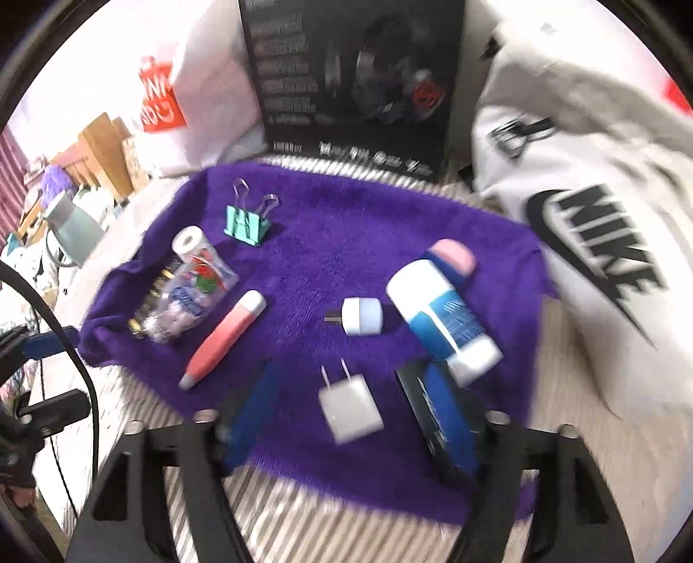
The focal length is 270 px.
- The point at (389, 408) or the point at (131, 323), which one's closer? Reply in plain English.
- The point at (389, 408) is nearer.
- What depth would a depth sensor at the camera report for the point at (246, 241)? Roughly is fine. Reply in plain English.
- Looks like 21 centimetres.
- Could you estimate how far the point at (486, 360) is from the camera? Roughly is fine. Reply in plain English.
- Around 13 centimetres.
- Is the point at (464, 210) more in the foreground than the point at (420, 140)? Answer yes or no.
- yes
- How far away does the point at (316, 374) sit from the point where this was shot? Roughly is fine. Reply in plain English.
- The point at (316, 374) sits about 16 centimetres away.
- Give the 3D distance separating the point at (316, 374) and the point at (389, 408). Roughly is fine. Reply in plain English.
- I get 5 centimetres.
- How far are the point at (464, 210) and the point at (420, 140) from each other? Roughly is fine. Reply in plain English.
- Roughly 9 centimetres.
